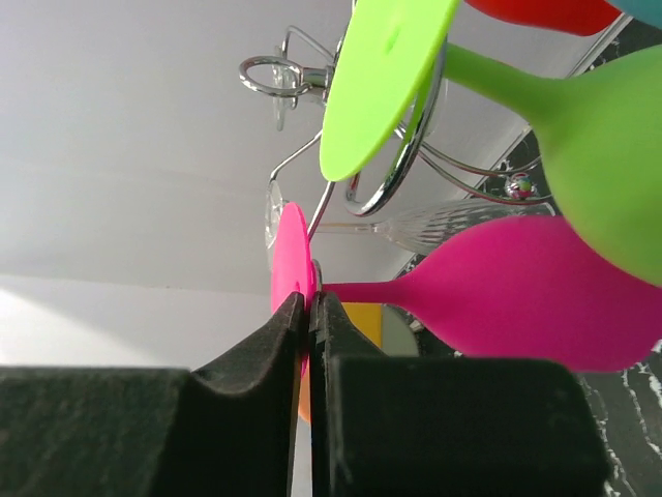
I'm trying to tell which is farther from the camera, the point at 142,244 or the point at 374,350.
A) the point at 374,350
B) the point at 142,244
B
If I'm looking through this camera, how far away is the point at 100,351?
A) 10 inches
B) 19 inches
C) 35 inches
C
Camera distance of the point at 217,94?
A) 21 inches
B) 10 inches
A
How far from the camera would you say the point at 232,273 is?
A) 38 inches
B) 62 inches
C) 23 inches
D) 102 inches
A
